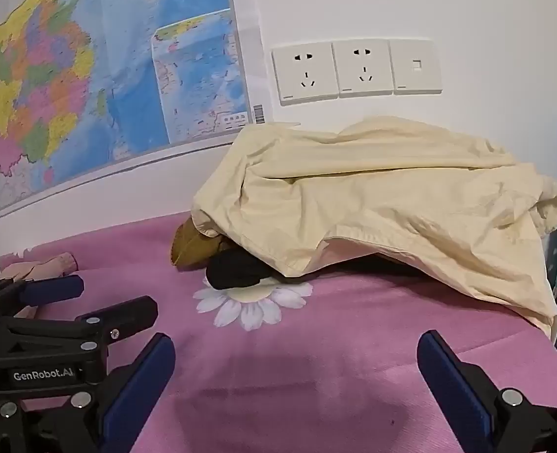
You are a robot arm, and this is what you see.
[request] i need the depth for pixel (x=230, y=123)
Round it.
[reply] Looks like 43 centimetres.
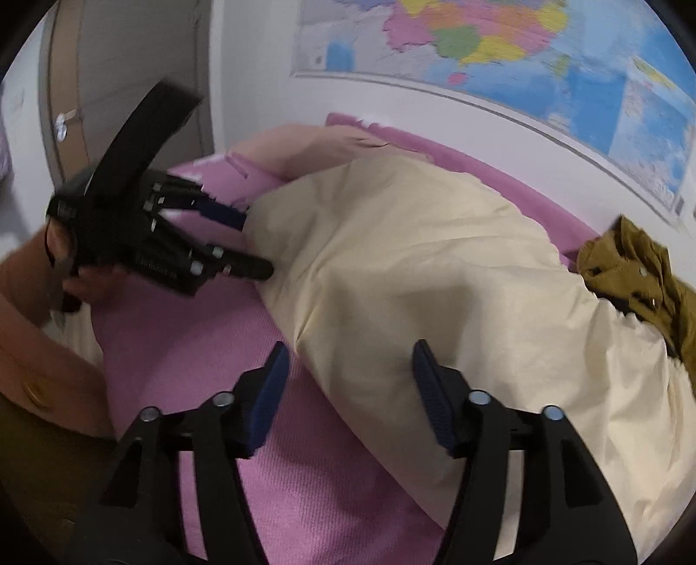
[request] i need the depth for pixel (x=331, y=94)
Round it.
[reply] Looks like 58 centimetres.
